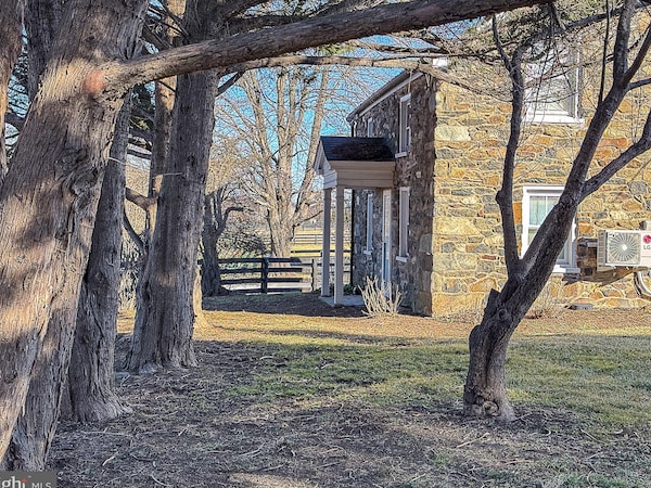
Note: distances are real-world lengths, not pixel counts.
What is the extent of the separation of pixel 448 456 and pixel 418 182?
9.03 meters

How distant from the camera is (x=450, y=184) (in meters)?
12.3

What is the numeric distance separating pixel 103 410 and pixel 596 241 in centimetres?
968

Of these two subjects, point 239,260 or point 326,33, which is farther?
point 239,260

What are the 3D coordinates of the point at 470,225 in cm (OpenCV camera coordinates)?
(246, -32, 1236)

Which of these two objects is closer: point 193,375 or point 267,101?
point 193,375

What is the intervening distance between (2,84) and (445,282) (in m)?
9.97

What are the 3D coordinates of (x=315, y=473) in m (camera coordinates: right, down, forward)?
(-0.06, 1.33, 4.24)

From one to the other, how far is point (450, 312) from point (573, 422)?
23.1 ft

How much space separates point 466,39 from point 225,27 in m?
2.67

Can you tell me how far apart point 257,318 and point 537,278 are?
861 centimetres

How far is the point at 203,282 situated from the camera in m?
19.1

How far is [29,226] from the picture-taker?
9.06ft

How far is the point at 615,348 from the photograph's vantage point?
849 cm

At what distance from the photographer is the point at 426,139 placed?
12.7 metres

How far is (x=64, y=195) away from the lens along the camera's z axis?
281cm

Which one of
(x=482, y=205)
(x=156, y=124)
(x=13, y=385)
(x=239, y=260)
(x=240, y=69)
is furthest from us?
(x=239, y=260)

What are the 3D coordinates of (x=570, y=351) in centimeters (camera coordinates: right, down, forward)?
(277, 122, 827)

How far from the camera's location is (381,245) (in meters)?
16.2

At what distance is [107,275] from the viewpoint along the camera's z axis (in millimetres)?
5534

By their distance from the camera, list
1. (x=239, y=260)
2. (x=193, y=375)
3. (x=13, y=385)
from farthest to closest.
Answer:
(x=239, y=260), (x=193, y=375), (x=13, y=385)

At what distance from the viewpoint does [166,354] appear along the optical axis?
747 centimetres
